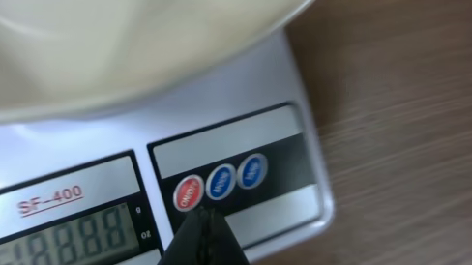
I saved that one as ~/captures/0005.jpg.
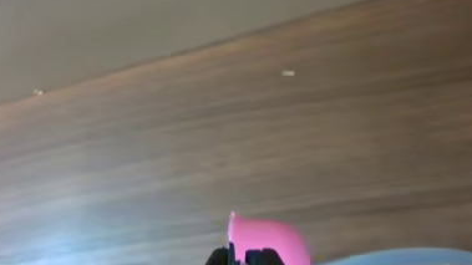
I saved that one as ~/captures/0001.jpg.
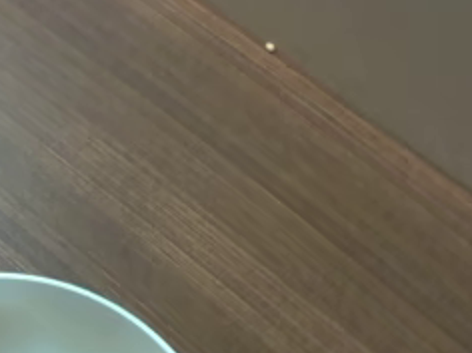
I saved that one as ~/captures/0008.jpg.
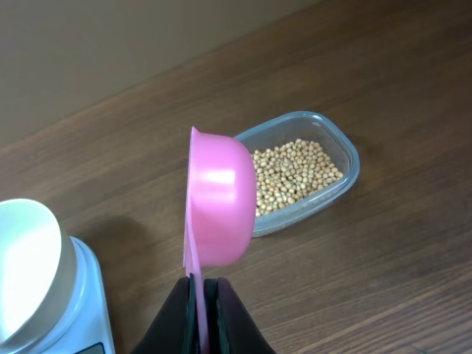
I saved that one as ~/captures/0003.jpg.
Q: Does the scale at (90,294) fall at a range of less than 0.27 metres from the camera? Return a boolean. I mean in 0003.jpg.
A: false
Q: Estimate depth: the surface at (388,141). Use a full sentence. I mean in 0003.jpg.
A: The surface at (388,141) sits 0.431 metres from the camera.
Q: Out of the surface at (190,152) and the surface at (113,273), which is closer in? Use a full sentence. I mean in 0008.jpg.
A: Of the two, the surface at (190,152) and the surface at (113,273), the one nearest the camera is the surface at (113,273).
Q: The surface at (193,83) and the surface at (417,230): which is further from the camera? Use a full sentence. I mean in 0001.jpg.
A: Of the pair the surface at (193,83) and the surface at (417,230), the one farther out is the surface at (193,83).
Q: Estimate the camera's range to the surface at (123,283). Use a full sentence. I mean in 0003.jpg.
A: The range from the camera to the surface at (123,283) is 0.377 metres.
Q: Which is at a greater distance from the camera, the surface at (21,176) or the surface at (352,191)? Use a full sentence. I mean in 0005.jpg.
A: Comparing the surface at (352,191) and the surface at (21,176), the more distant object is the surface at (352,191).
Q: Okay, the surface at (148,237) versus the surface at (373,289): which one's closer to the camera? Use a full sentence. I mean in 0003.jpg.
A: Between the surface at (373,289) and the surface at (148,237), the nearer to the camera turns out to be the surface at (373,289).
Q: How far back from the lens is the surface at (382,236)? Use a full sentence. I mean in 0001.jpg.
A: The surface at (382,236) sits 0.353 metres from the camera.
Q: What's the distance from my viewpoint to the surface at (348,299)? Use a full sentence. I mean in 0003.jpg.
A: The estimated depth of the surface at (348,299) from the camera is 0.334 metres.
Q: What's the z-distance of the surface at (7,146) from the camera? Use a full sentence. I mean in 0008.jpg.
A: Seen from the camera, the surface at (7,146) lies at a depth of 0.374 metres.
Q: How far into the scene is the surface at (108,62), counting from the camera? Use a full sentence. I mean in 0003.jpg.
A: Measured from the camera, the surface at (108,62) is 0.539 metres away.
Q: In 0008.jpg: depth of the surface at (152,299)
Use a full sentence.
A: The depth of the surface at (152,299) is 0.353 metres.
